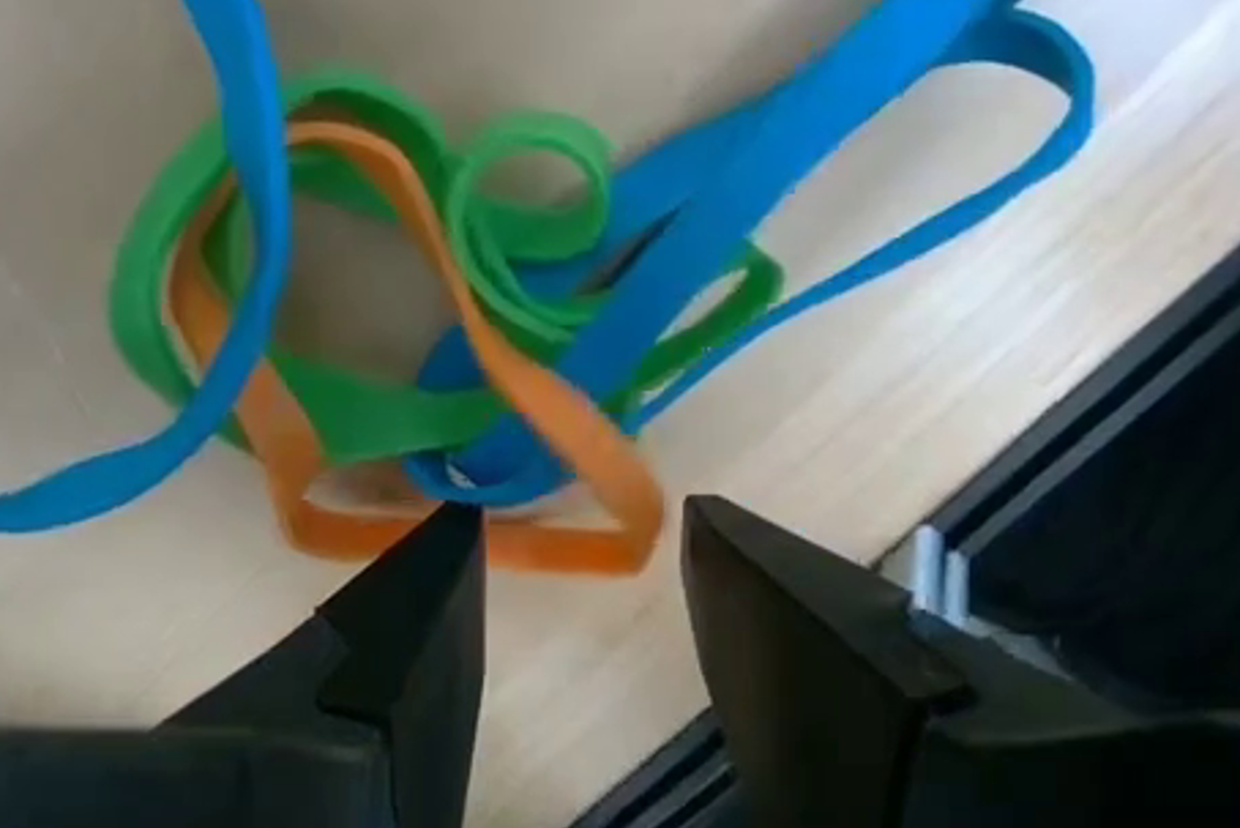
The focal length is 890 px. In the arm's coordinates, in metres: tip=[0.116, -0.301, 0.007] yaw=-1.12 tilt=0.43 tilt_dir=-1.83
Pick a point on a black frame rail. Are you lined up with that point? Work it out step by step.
Black frame rail: at (1159, 383)
Going straight down, the gripper lands at: (571, 530)
Gap right in the image: about 0.105 m
Gap up in the image: about -0.003 m
Image right, in the arm's axes = (cos(yaw), sin(yaw)) = (cos(-1.12), sin(-1.12)) = (0.436, -0.900)
Image up, in the arm's axes = (-sin(yaw), cos(yaw)) = (0.900, 0.436)
Move = gap right * image right + gap up * image up = 0.105 * (0.436, -0.900) + (-0.003) * (0.900, 0.436) = (0.043, -0.096) m
Goal = tip + move = (0.116, -0.301) + (0.043, -0.096) = (0.159, -0.397) m
Distance to move = sqrt(0.043^2 + (-0.096)^2) = 0.105 m
Lined up (within 0.02 m)? 0.105 >= 0.02, so no
